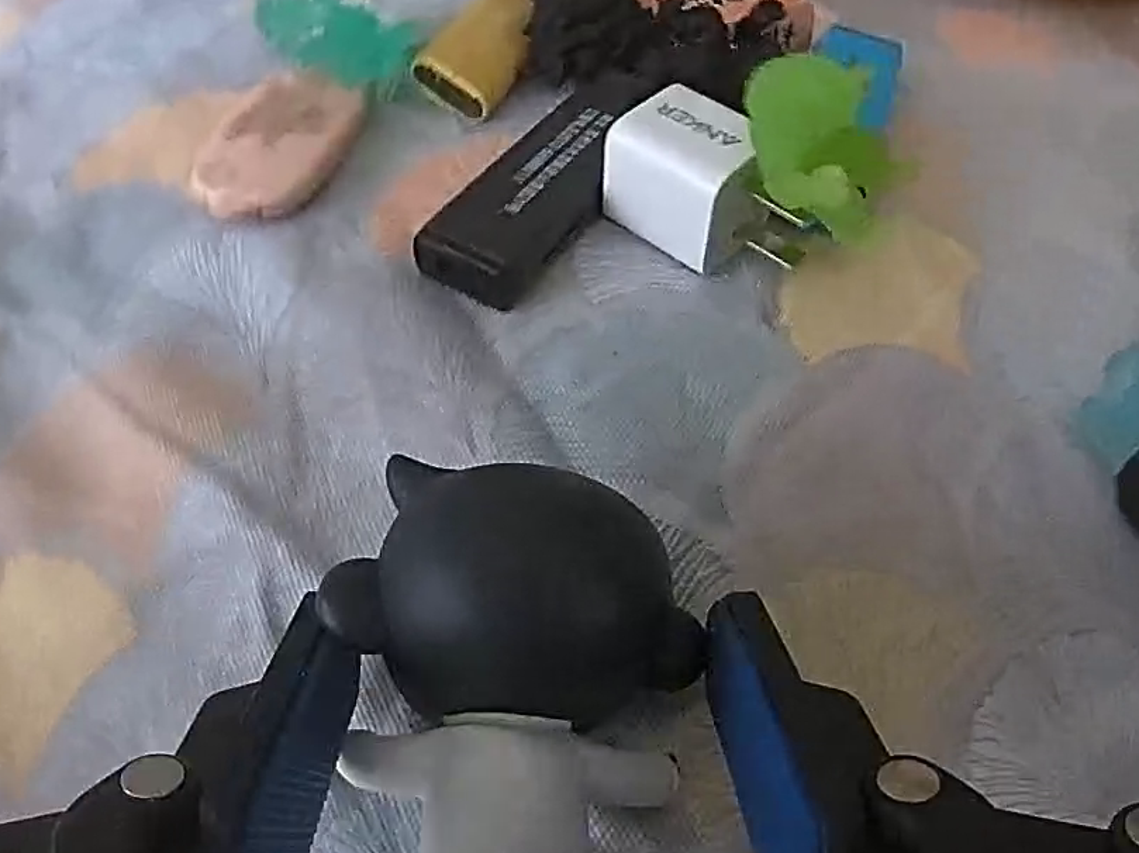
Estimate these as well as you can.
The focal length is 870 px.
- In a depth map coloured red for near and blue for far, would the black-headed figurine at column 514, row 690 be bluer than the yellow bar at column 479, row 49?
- no
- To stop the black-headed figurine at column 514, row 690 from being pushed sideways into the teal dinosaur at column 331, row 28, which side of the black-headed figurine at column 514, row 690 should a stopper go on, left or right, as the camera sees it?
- left
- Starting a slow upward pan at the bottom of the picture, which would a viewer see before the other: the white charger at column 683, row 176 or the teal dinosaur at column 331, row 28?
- the white charger
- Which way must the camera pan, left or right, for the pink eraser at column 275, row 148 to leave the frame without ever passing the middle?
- right
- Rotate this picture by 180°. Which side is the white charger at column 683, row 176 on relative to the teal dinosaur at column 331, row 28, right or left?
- left
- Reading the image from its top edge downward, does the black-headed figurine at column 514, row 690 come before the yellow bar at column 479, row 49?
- no
